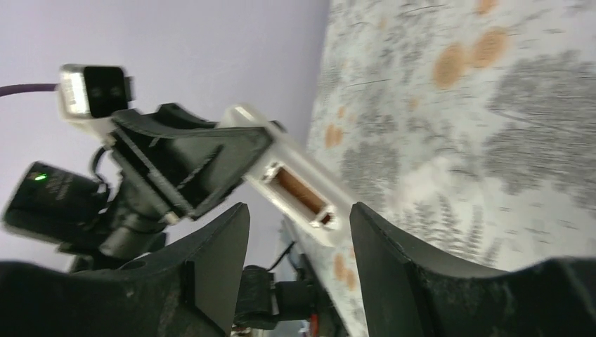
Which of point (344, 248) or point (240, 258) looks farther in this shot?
point (344, 248)

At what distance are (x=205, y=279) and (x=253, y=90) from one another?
65.2cm

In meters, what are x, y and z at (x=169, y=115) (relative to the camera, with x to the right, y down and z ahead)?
(-0.115, -0.050, 0.265)

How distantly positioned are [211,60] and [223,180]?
515mm

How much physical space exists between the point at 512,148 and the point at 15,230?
0.38 meters

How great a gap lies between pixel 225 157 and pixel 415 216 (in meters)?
0.19

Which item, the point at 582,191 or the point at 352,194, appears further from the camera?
the point at 352,194

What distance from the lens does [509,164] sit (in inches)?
8.03

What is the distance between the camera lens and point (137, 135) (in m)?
0.23

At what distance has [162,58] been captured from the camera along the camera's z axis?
2.061 feet

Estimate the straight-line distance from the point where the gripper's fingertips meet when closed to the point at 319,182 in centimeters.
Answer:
7.4

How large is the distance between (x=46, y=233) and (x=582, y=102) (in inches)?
15.10

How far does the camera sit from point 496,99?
0.22 meters

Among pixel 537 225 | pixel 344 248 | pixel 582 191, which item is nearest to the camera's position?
pixel 582 191

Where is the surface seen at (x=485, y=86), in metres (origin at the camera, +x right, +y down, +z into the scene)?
(0.139, -0.065, 0.228)

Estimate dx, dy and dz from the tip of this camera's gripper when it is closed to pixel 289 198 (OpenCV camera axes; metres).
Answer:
(-0.008, 0.002, 0.080)

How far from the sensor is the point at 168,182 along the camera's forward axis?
223 millimetres

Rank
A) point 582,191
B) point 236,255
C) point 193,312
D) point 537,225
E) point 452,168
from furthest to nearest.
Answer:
point 452,168
point 537,225
point 582,191
point 236,255
point 193,312

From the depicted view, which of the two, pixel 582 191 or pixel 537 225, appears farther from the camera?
pixel 537 225

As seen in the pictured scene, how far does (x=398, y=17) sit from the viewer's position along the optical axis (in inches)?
13.88

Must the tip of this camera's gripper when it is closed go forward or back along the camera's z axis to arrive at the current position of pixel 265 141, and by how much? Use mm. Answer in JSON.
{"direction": "forward", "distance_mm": 62}

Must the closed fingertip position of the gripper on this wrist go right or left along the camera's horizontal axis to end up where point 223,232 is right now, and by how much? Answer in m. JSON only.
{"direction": "left", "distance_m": 0.025}

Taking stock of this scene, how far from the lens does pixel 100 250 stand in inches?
11.26

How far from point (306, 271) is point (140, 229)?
0.35 m

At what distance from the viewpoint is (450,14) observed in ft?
0.89

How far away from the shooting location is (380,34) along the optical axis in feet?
1.28

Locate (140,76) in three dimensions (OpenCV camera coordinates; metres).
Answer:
(-0.333, -0.200, 0.628)
